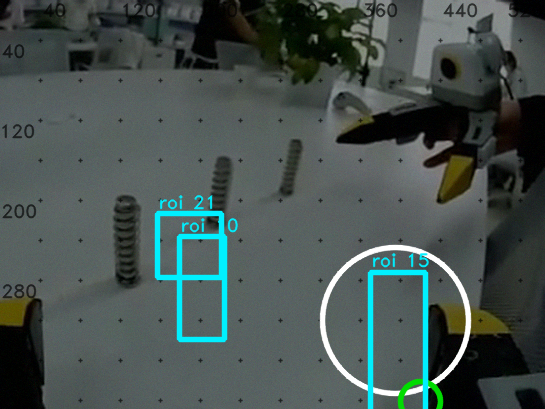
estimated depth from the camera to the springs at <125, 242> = 18.1 centimeters.
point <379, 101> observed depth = 126.2 centimeters.
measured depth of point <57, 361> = 12.9 centimeters.
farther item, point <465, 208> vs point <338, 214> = Point <465, 208>.
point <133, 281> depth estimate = 19.4 centimeters.
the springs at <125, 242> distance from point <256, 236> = 11.8 centimeters.
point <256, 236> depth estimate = 27.5 centimeters.
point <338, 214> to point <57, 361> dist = 27.8 centimeters.
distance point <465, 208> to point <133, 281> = 40.8 centimeters.
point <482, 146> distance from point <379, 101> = 108.8 centimeters.
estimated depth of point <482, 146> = 26.3 centimeters.
